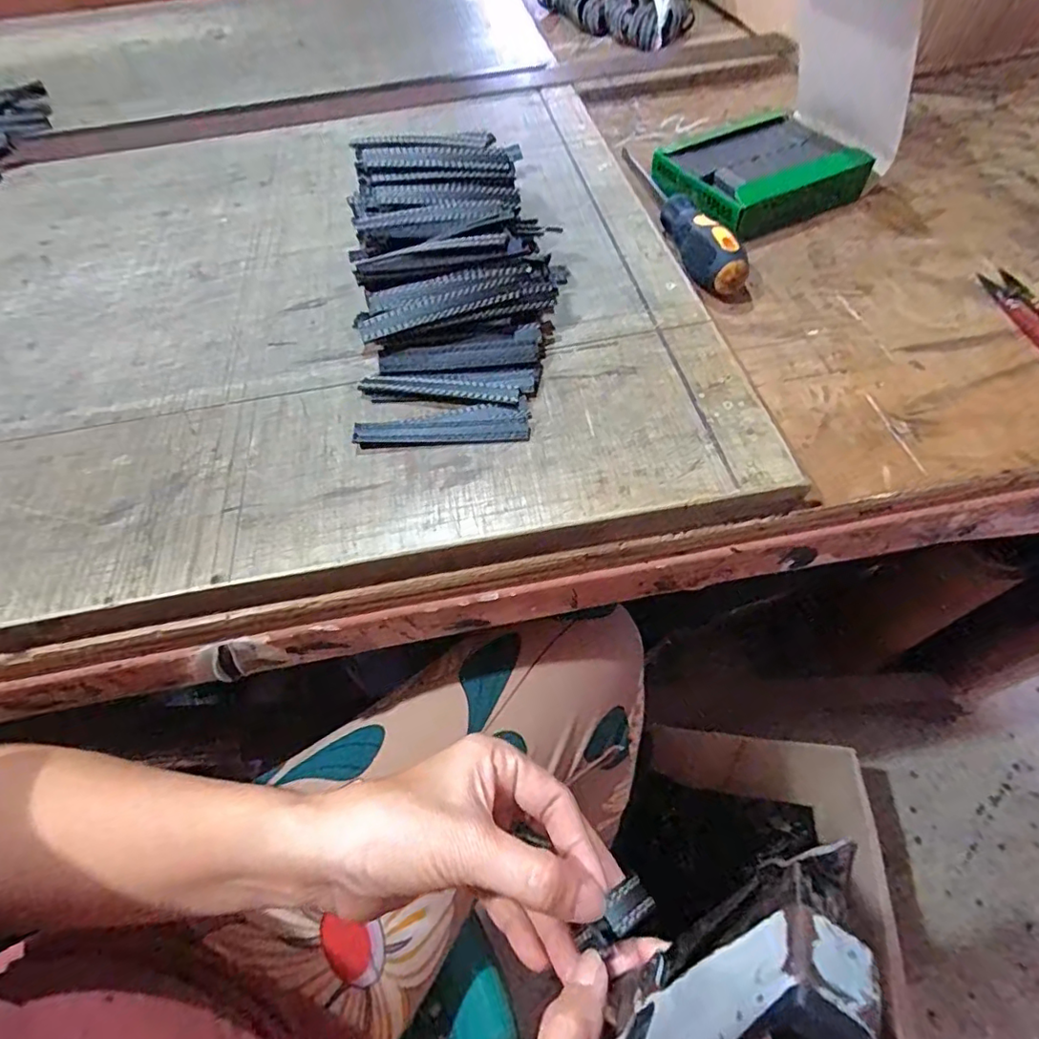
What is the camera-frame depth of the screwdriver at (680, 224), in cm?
40.5
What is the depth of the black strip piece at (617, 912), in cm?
21.7
